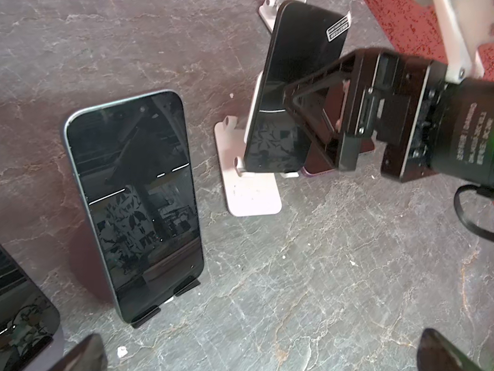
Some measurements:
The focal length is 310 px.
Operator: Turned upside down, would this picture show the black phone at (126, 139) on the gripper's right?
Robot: Yes.
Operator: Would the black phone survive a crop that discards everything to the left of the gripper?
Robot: No.
